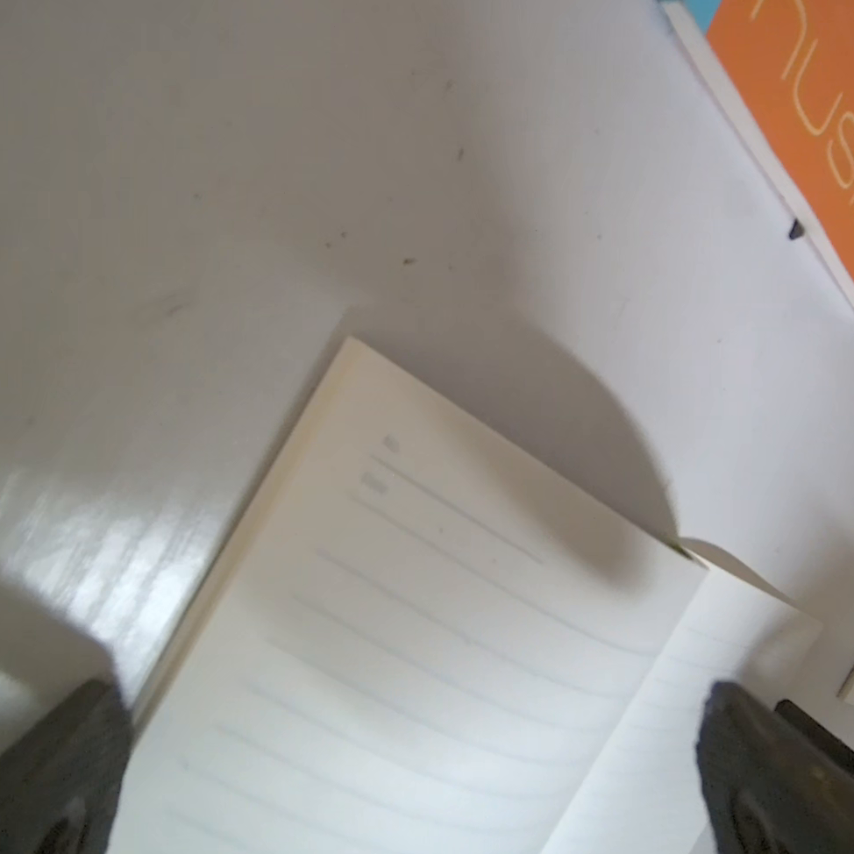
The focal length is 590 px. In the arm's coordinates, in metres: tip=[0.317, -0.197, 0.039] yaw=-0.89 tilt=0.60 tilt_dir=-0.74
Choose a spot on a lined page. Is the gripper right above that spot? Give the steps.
Lined page: at (441, 623)
Where the gripper would land: (343, 614)
Offset right in the picture ≈ 0.021 m
Offset up in the picture ≈ -0.012 m
Picture right, in the arm's axes = (cos(yaw), sin(yaw)) = (cos(-0.89), sin(-0.89)) = (0.629, -0.777)
Picture up, in the arm's axes = (-sin(yaw), cos(yaw)) = (0.777, 0.629)
Move = offset right × picture right + offset up × picture up = 0.021 × (0.629, -0.777) + (-0.012) × (0.777, 0.629) = (0.004, -0.024) m
Goal = tip + move = (0.317, -0.197) + (0.004, -0.024) = (0.321, -0.221) m
Length of the move = √(0.004² + (-0.024)²) = 0.024 m
Lined up (within 0.02 m)? 0.024 ≥ 0.02, so no
